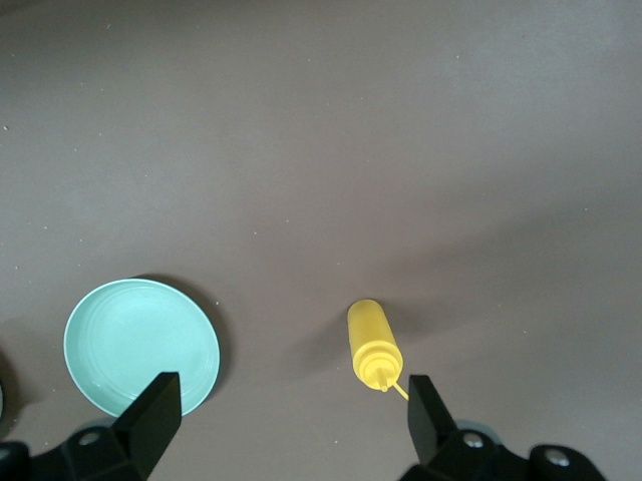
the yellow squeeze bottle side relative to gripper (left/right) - Right.
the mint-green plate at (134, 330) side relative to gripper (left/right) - Left.
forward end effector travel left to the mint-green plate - 33.5 centimeters.
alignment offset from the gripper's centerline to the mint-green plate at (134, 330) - Left by 23.3 centimeters and down by 9.5 centimeters.
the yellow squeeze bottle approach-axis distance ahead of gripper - 18.6 centimeters.
